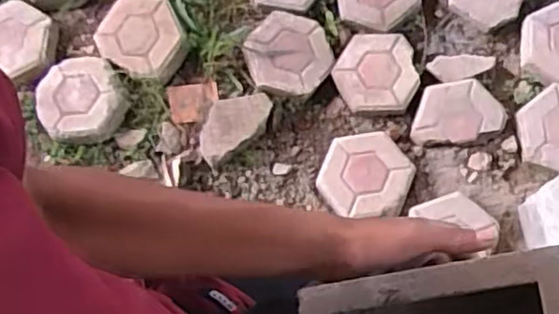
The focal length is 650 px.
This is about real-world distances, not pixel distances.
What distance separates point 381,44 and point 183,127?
1.668 feet

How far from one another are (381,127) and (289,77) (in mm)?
244

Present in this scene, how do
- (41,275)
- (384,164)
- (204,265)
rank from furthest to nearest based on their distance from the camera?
1. (384,164)
2. (204,265)
3. (41,275)

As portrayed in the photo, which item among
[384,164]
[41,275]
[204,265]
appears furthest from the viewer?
[384,164]

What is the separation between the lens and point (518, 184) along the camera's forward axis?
1480 mm

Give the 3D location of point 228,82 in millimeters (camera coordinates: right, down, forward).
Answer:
(-119, -174, 1563)

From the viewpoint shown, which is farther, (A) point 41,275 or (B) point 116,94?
(B) point 116,94

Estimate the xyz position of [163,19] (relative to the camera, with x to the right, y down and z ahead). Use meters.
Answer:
(-0.264, -0.316, 1.542)

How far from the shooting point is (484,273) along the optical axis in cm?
44.9

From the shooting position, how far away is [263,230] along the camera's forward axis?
49.4 centimetres

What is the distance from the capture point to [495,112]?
1.487 m

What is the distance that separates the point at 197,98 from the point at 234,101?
89 millimetres

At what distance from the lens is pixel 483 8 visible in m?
1.568

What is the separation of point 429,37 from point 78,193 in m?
1.262

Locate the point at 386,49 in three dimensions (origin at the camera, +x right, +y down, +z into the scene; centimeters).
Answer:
(25.7, -25.7, 155.2)

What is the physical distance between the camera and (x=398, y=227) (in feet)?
1.590

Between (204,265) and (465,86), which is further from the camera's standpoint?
(465,86)

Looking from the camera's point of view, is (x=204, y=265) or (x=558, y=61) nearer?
(x=204, y=265)

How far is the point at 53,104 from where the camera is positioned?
1.523m

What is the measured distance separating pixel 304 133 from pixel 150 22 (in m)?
0.435

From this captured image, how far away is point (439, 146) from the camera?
149.6 centimetres

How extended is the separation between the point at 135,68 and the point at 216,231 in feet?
3.601

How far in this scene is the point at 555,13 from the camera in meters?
1.541
